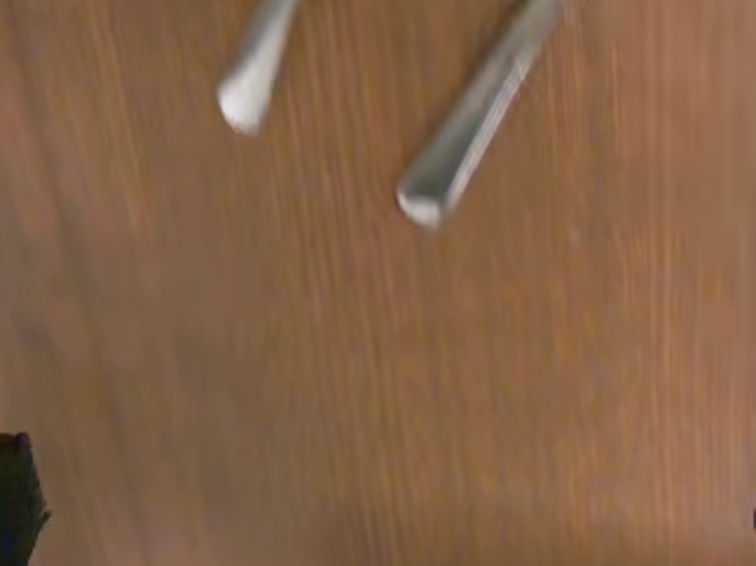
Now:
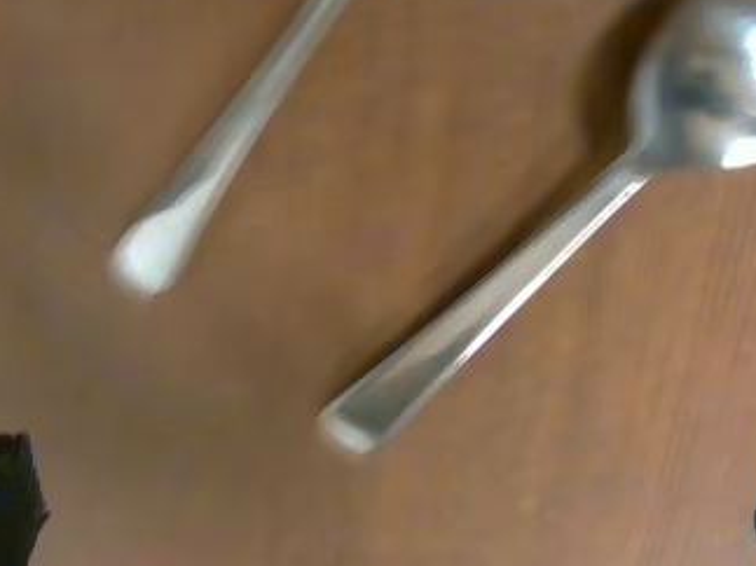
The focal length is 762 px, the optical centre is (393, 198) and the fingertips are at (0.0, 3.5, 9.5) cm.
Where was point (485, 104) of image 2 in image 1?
out of view
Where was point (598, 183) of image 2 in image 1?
out of view
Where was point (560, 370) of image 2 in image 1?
[576, 106]
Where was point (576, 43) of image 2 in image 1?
out of view
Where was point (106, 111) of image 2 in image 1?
out of view
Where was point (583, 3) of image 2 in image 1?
out of view
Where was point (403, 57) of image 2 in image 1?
out of view
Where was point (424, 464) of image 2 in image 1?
[484, 218]
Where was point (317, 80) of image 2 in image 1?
out of view
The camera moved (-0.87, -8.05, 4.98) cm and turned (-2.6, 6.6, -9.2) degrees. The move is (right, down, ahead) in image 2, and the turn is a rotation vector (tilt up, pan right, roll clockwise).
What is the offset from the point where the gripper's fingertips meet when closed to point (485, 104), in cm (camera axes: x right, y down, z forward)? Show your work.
In image 1: out of view, so can't triangulate
Depth by eye: about 19.4 cm
Right of the camera = (x - centre x) * depth / focal length = (485 - 393) * 19.4 / 762 = 2.3 cm
Down from the camera = (y - centre y) * depth / focal length = (104 - 198) * 19.4 / 762 = -2.4 cm
Offset = (right, down, depth) - fingertips = (2.3, -2.4, 19.4) - (0.0, 3.5, 9.5) = (2.3, -5.9, 9.9) cm
Would the fingertips close on that exact spot? no
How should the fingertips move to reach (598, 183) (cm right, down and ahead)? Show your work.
In image 1: out of view, so can't triangulate
Depth by eye: about 19.1 cm
Right of the camera = (x - centre x) * depth / focal length = (598 - 393) * 19.1 / 762 = 5.1 cm
Down from the camera = (y - centre y) * depth / focal length = (183 - 198) * 19.1 / 762 = -0.4 cm
Offset = (right, down, depth) - fingertips = (5.1, -0.4, 19.1) - (0.0, 3.5, 9.5) = (5.1, -3.9, 9.6) cm
Would the fingertips close on that exact spot? no
